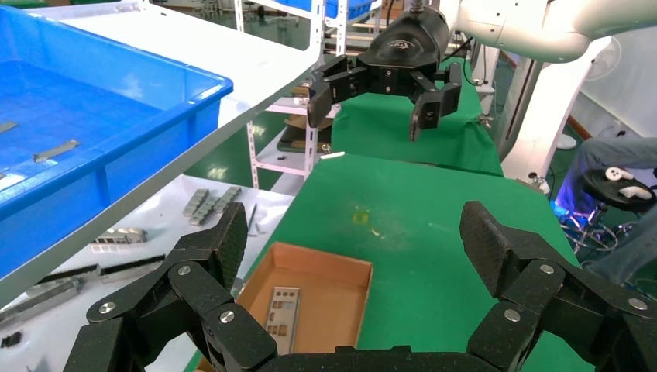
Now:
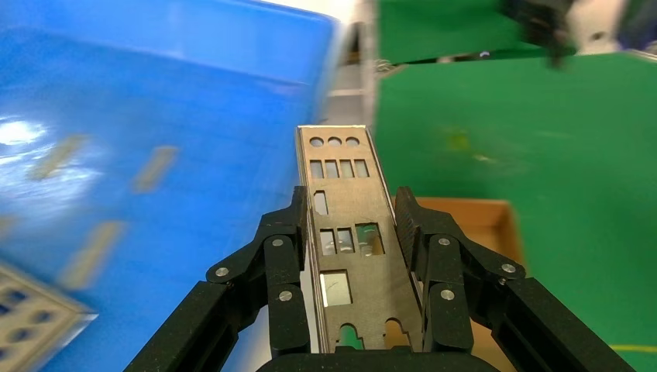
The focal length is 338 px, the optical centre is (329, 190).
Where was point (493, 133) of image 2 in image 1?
[392, 216]
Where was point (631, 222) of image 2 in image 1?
[473, 302]
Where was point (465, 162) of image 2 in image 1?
[360, 233]
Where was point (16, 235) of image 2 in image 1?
out of view
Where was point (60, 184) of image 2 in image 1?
out of view
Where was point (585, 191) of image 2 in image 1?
[446, 272]
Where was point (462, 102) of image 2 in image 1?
[376, 189]
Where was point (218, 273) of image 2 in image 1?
on the gripper
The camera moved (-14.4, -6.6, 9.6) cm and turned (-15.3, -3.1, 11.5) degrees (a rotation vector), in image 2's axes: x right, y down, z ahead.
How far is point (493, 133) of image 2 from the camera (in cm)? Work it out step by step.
In image 1: (392, 216)
Lens distortion: small
Without the rotation = (392, 216) rotated by (15.3, 3.1, -11.5) degrees = (407, 110)
Shift in x = 407 - 493 = -86 px
Pixels from centre = 407 - 329 = 78 px
Depth = (focal length × move right - pixels from centre × move ahead) / shift = (338 × (-14.4) - 78 × 9.6) / (-86) = (-4867.2 - 748.8) / (-86) = -5616 / (-86) = 65.3 cm
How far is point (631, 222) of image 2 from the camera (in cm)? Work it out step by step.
In image 1: (473, 302)
Lens distortion: small
Without the rotation = (473, 302) rotated by (15.3, 3.1, -11.5) degrees = (499, 178)
Shift in x = 499 - 631 = -132 px
Pixels from centre = 499 - 329 = 170 px
Depth = (focal length × move right - pixels from centre × move ahead) / shift = (338 × (-14.4) - 170 × 9.6) / (-132) = (-4867.2 - 1632) / (-132) = -6499.2 / (-132) = 49.2 cm
